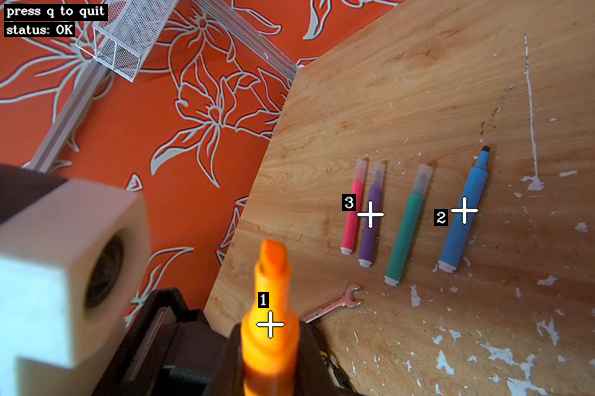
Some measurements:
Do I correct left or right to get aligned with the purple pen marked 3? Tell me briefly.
Right, I think.
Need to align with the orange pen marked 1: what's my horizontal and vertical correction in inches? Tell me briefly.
0 inches right and 1 inch up should do it.
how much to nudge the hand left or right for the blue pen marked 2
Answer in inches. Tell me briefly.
7 inches right or so.
